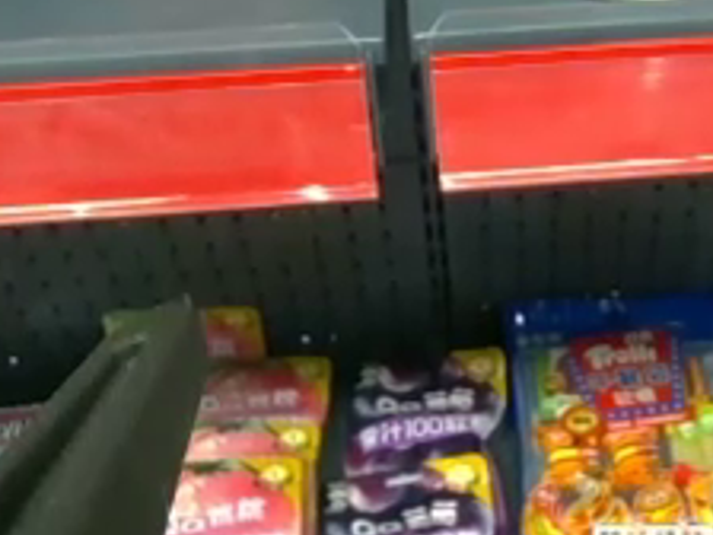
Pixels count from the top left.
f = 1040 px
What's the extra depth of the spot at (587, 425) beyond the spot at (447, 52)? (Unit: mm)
Compared with the spot at (447, 52), the spot at (587, 425) is farther from the lens by 357 millimeters.
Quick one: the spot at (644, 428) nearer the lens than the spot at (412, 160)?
nope
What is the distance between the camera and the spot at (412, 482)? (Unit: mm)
The camera sees the spot at (412, 482) at a depth of 680 millimeters.
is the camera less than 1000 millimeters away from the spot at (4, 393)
yep
